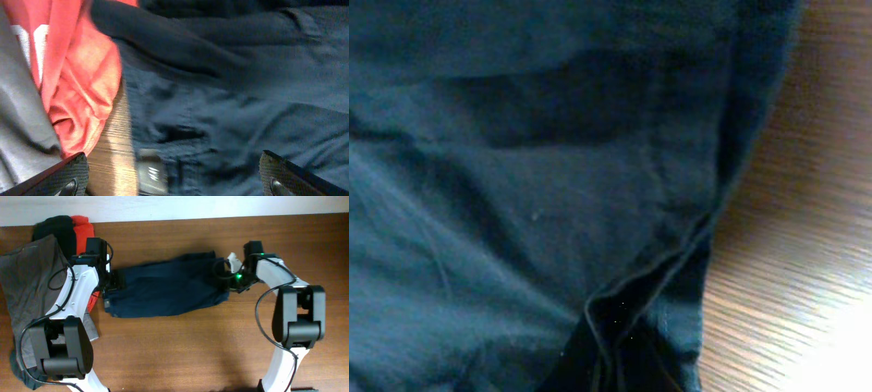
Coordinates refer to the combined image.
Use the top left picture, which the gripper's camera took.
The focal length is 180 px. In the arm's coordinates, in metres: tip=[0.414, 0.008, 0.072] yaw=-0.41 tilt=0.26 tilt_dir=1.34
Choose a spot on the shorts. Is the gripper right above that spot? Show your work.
Shorts: pixel (245, 109)
Spot straight below the gripper: (178, 117)
Error right in the image ≈ 0.066 m
Error up in the image ≈ 0.009 m
Image right, in the arm's axes = (cos(yaw), sin(yaw)) = (cos(-0.41), sin(-0.41)) = (0.917, -0.399)
Image up, in the arm's axes = (-sin(yaw), cos(yaw)) = (0.399, 0.917)
Move = error right × image right + error up × image up = 0.066 × (0.917, -0.399) + 0.009 × (0.399, 0.917) = (0.064, -0.018) m
Target = tip + move = (0.414, 0.008) + (0.064, -0.018) = (0.478, -0.010) m
Distance to move = √(0.064² + (-0.018)²) = 0.066 m
Lined up (within 0.02 m)? 0.066 ≥ 0.02, so no
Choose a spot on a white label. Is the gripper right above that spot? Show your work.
White label: pixel (150, 172)
Spot straight below the gripper: (178, 117)
Error right in the image ≈ -0.029 m
Error up in the image ≈ -0.063 m
Image right, in the arm's axes = (cos(yaw), sin(yaw)) = (cos(-0.41), sin(-0.41)) = (0.917, -0.399)
Image up, in the arm's axes = (-sin(yaw), cos(yaw)) = (0.399, 0.917)
Move = error right × image right + error up × image up = -0.029 × (0.917, -0.399) + (-0.063) × (0.399, 0.917) = (-0.052, -0.046) m
Target = tip + move = (0.414, 0.008) + (-0.052, -0.046) = (0.362, -0.038) m
Distance to move = √((-0.052)² + (-0.046)²) = 0.069 m
Lined up (within 0.02 m)? 0.069 ≥ 0.02, so no
